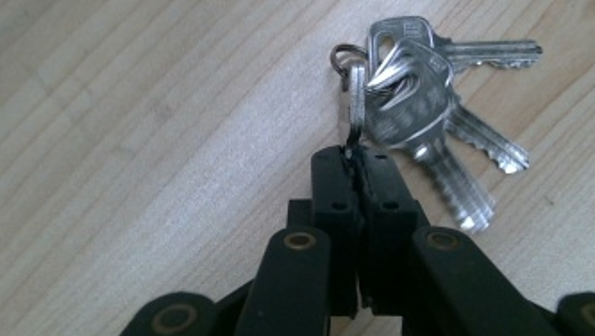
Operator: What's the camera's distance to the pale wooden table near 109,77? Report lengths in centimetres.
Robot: 11.5
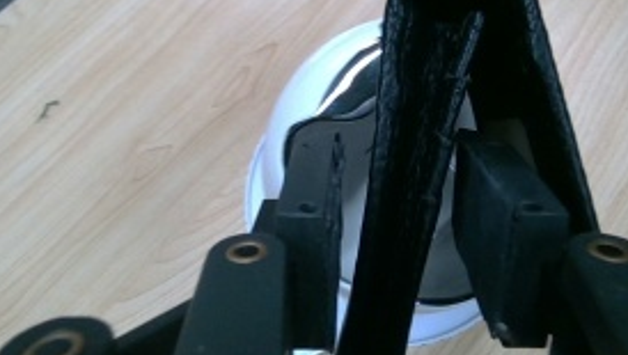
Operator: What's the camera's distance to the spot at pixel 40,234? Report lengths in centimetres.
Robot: 32.0
